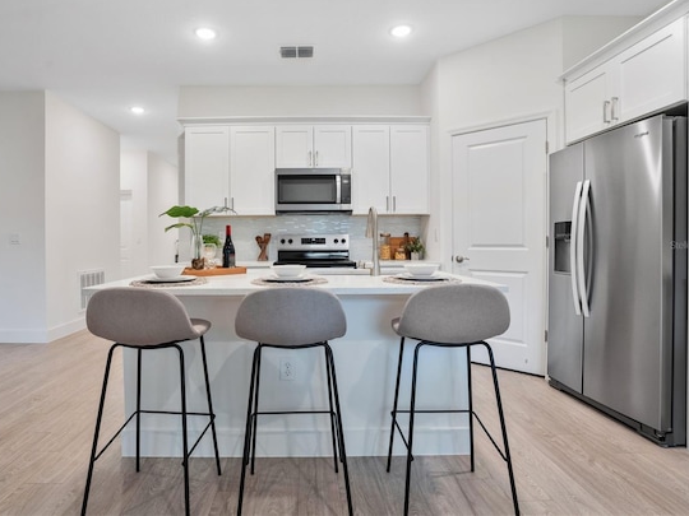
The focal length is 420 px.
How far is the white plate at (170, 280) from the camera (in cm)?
198.3
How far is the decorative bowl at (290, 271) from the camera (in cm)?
192.2
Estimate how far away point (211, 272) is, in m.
2.326
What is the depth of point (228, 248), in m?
2.590
